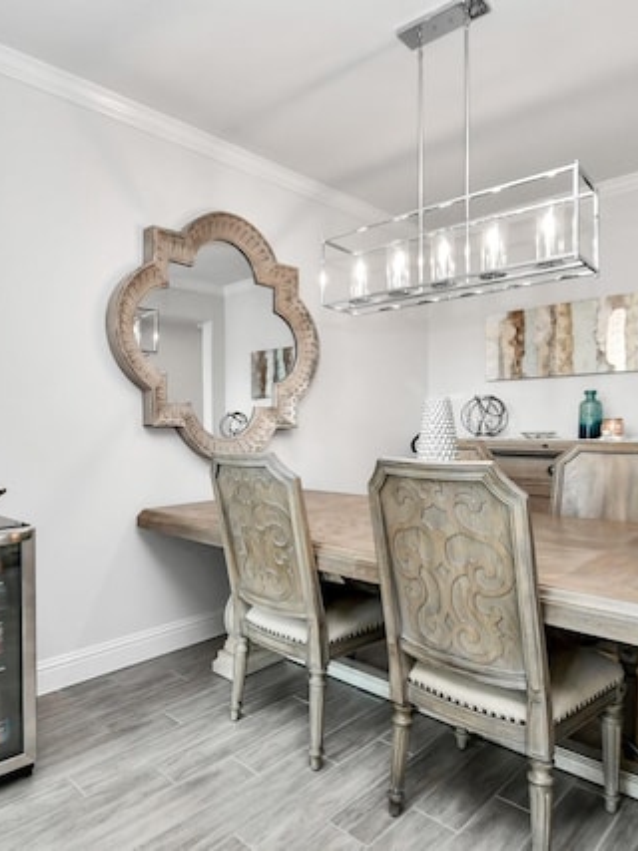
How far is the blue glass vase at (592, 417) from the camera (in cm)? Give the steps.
Edge pixels: (592, 389), (589, 439)
Real span ≈ 31.0 cm
Span in pixels = √((592 - 589)² + (439 - 389)²) = 50 px
Focal length ≈ 580 px
Distance = focal length × real span / span in pixels = 580 × 31.0 / 50 = 359.6 cm
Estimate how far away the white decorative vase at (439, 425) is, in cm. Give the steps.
Edge pixels: (437, 397), (437, 461)
Real span ≈ 25.5 cm
Span in pixels = 461 - 397 = 64 px
Distance = focal length × real span / span in pixels = 580 × 25.5 / 64 = 231.1 cm
